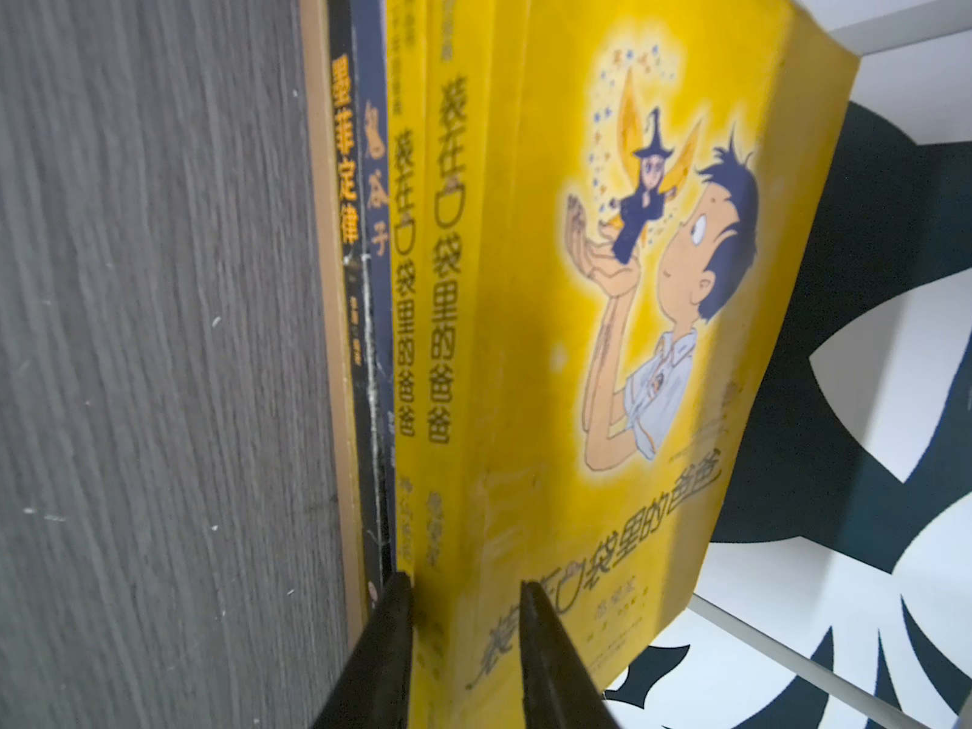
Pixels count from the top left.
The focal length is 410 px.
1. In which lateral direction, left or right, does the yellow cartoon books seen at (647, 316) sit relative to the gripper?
Right.
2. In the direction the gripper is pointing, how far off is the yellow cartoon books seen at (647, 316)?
3.7 centimetres.
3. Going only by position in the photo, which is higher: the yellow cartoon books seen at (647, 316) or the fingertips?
The yellow cartoon books seen at (647, 316).
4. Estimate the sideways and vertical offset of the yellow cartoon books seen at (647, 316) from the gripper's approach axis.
4.5 centimetres to the right, 5.2 centimetres up.
